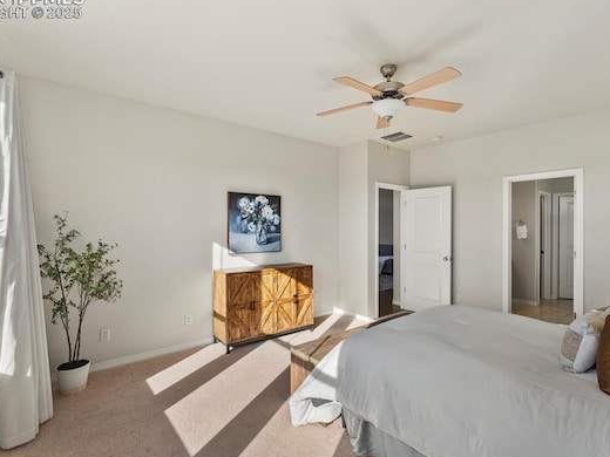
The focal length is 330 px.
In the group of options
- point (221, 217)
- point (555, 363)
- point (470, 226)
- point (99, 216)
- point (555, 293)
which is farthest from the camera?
point (555, 293)

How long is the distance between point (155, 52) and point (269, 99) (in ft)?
3.74

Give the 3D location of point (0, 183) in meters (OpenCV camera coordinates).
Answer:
(-2.00, -0.30, 2.25)

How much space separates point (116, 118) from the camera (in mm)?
3392

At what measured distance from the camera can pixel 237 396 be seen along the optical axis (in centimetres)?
274

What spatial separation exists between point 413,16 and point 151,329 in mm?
3637

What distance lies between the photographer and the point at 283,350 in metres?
3.69

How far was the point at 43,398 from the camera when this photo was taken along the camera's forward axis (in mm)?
2418

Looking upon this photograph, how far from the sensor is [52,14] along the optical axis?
2133 mm

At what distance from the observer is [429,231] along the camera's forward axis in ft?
16.9

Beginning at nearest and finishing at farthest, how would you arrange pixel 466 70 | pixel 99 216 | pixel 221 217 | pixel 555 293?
pixel 466 70, pixel 99 216, pixel 221 217, pixel 555 293

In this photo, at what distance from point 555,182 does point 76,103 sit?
7.49 metres

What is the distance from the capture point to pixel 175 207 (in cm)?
374

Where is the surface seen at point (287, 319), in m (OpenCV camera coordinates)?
(-0.20, 1.13, 4.16)

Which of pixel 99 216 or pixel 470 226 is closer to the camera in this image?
pixel 99 216

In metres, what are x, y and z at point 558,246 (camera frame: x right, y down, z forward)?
(4.82, 0.34, 6.22)

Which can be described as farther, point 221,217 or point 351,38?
point 221,217

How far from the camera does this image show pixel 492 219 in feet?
15.0

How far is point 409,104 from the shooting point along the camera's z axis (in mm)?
2719

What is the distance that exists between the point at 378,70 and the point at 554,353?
2.35 meters

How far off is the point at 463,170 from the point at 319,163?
2145 millimetres

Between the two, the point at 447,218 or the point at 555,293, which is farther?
the point at 555,293

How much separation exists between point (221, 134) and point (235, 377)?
273cm
